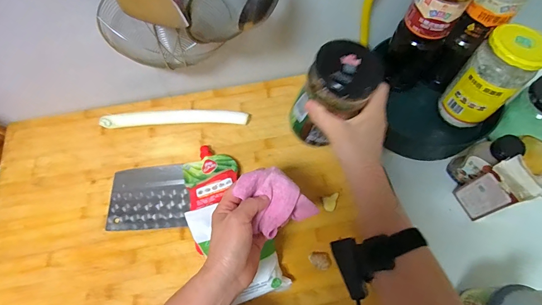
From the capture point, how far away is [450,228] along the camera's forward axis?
0.57 m

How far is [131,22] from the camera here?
1.585 ft

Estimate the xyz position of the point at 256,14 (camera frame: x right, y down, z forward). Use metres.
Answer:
(-0.018, -0.171, 0.401)

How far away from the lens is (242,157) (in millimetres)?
592

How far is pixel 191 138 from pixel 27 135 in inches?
12.18

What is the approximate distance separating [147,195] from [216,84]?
253 millimetres

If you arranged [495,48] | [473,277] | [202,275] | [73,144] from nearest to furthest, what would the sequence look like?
[202,275] < [495,48] < [473,277] < [73,144]

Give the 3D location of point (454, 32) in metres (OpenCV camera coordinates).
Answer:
(0.331, -0.217, 0.583)

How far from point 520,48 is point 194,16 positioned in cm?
44.5

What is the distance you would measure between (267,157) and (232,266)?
0.900ft

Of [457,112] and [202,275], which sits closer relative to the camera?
[202,275]

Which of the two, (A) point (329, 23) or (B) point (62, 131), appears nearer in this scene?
(A) point (329, 23)

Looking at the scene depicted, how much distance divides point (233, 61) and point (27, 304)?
517 mm

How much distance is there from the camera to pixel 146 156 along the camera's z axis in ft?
1.97

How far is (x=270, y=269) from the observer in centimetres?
47.0

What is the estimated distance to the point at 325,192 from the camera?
564mm

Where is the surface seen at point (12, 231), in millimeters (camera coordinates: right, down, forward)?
(-427, 130, 534)

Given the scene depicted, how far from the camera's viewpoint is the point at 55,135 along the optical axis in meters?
0.61

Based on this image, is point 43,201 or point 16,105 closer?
point 43,201

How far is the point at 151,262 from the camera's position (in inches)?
20.30

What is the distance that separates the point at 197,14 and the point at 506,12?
430mm

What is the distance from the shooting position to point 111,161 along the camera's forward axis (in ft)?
1.94

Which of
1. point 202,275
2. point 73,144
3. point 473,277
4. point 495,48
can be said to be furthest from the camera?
point 73,144
